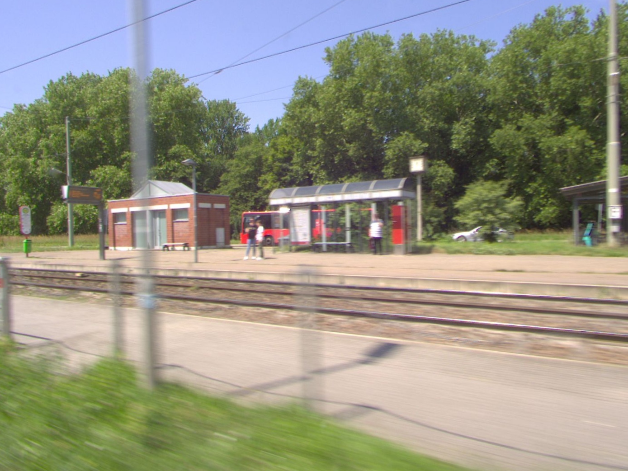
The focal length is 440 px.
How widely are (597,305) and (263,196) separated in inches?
1870

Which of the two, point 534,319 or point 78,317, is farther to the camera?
point 534,319

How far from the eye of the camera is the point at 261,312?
26.3 feet

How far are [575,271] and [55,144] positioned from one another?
211 ft

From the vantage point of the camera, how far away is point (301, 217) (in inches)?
863

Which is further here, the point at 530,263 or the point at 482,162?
the point at 482,162

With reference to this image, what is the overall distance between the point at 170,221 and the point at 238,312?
69.1 feet

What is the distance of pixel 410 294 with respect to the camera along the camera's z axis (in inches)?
389

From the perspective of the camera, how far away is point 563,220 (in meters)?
46.8

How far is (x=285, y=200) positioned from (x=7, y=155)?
6267cm

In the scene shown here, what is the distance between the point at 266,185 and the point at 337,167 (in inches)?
531

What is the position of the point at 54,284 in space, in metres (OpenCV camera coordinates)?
(-7.94, 1.44, 13.84)

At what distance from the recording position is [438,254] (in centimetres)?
1830

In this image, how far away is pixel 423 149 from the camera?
4769 cm

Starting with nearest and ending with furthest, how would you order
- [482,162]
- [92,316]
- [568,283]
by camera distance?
[92,316]
[568,283]
[482,162]

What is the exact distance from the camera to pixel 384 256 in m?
18.0

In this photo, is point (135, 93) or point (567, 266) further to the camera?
point (567, 266)

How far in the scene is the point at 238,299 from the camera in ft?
32.2

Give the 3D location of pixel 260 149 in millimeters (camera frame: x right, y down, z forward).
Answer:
(-6513, -10118, 54559)

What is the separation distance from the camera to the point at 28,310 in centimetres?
731

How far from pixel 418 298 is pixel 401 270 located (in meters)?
3.37

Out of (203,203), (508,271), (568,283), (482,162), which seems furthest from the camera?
(482,162)

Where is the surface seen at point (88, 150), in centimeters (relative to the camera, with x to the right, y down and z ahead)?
(-3089, -1122, 6184)
